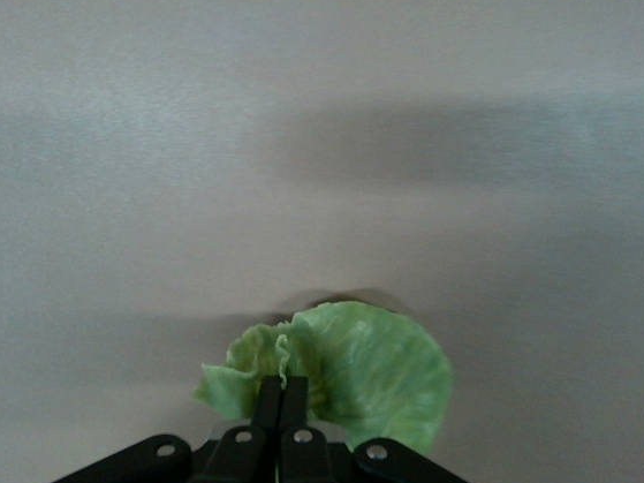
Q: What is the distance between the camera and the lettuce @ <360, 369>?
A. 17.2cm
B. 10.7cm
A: A.
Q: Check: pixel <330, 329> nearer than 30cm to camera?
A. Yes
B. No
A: A.
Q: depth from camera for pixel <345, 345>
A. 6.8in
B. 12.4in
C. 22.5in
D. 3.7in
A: A.
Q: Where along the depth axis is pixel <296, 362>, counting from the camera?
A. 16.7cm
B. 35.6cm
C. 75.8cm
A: A.
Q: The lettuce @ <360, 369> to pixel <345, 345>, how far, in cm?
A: 1.1cm.
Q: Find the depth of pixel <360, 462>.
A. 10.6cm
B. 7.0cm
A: A.
